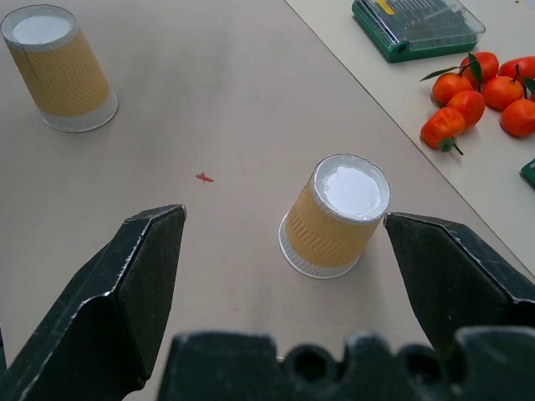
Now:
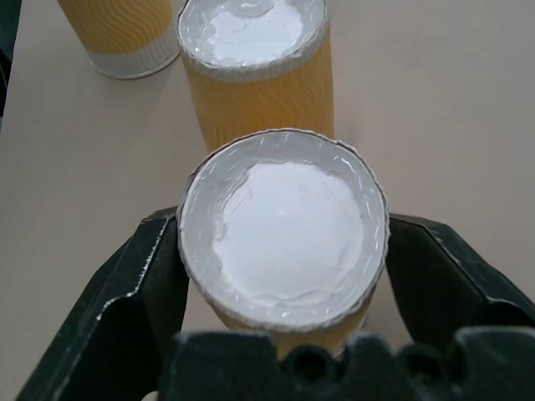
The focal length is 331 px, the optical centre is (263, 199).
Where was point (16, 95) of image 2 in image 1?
out of view
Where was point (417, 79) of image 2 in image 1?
[271, 118]
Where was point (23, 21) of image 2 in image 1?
out of view
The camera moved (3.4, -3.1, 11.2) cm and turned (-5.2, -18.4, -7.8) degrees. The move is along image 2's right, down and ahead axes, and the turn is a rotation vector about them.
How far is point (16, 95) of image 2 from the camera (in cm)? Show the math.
In image 1: out of view, so can't triangulate
Depth by eye ~ 22.6 cm
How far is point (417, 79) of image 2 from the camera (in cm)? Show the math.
In image 1: (271, 118)
Lens distortion: small
Without the rotation = (271, 118) rotated by (5.2, 18.4, 7.8) degrees = (398, 88)
Parallax in x = 398 - 417 = -19 px
Pixels from centre = 398 - 263 = 135 px
Depth = (focal length * move right - pixels from centre * move ahead) / parallax = (331 * 3.4 - 135 * 11.2) / (-19) = (1125.4 - 1512) / (-19) = -386.6 / (-19) = 20.3 cm
